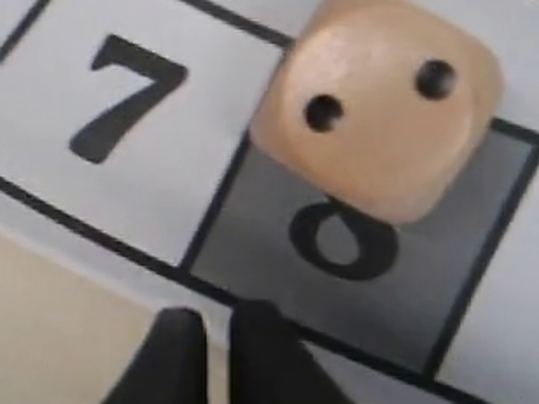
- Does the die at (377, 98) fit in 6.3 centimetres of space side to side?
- yes
